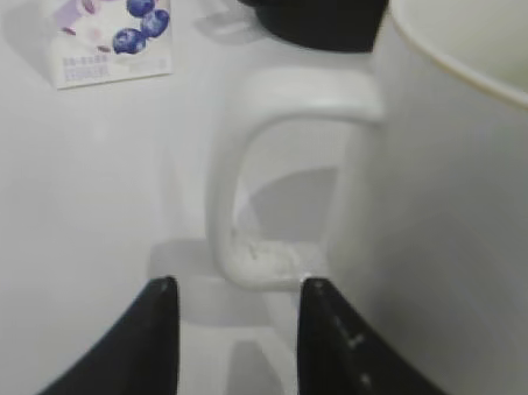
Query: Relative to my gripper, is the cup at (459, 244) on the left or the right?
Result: right
